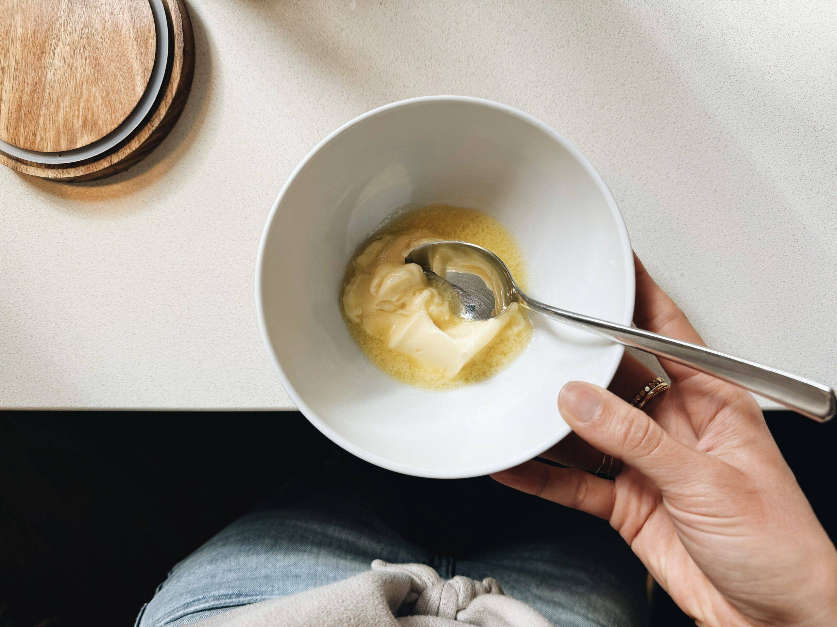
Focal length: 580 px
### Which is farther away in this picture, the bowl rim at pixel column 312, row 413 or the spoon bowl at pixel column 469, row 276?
the spoon bowl

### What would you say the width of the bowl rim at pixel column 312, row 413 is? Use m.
approximately 0.137m

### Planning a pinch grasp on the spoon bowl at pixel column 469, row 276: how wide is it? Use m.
approximately 0.033m

